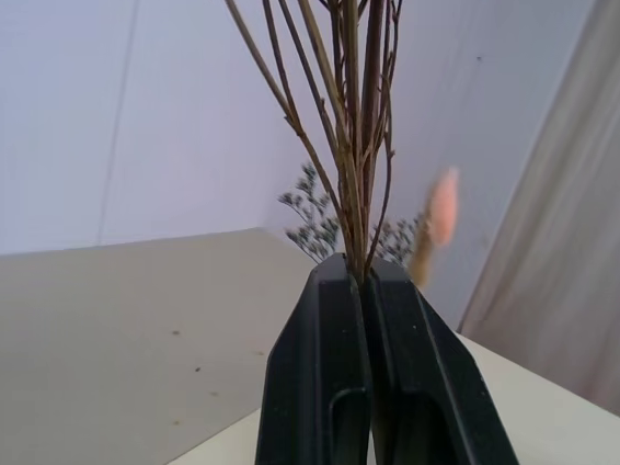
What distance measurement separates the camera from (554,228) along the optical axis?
1309 millimetres

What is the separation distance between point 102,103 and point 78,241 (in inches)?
7.95

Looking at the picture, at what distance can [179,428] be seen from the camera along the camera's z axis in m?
0.380

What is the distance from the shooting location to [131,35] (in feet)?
1.849

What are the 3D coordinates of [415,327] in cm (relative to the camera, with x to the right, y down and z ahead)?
(1.7, 1.5, 6.9)

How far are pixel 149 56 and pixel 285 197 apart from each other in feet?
1.452

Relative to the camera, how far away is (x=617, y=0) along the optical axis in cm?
116.4

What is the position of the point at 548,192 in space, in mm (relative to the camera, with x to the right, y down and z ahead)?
(723, -122, 1302)

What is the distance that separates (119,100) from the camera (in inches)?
23.12

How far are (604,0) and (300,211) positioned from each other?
3.373 feet

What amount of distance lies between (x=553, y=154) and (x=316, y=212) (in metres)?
0.763

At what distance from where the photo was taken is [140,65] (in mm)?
591

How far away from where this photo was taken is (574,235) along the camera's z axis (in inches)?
50.54

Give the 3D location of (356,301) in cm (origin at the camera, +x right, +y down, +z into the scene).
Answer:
(0.8, 1.2, 7.4)

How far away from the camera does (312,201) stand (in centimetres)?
105.3

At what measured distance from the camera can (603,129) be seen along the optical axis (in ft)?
3.958

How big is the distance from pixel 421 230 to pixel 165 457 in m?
0.280

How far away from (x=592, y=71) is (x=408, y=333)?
145.5 centimetres
